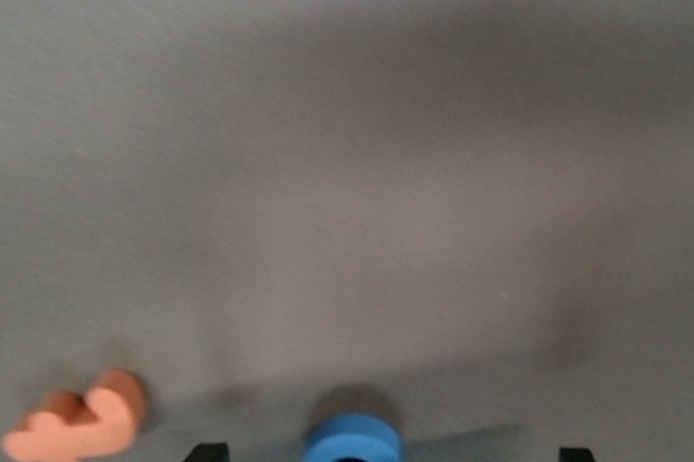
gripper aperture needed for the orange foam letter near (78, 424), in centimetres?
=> 1.6 cm
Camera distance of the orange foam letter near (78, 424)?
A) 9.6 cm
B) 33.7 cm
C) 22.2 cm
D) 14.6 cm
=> D
